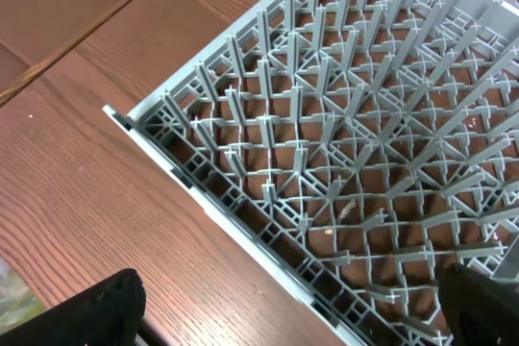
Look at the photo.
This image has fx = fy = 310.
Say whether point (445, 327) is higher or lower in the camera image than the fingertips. Lower
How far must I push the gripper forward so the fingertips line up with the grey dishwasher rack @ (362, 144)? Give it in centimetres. 33 centimetres
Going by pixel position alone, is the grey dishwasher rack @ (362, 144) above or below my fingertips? Above
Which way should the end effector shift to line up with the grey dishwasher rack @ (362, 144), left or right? Right
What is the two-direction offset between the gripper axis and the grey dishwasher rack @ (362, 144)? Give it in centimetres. Right: 10 centimetres; down: 8 centimetres
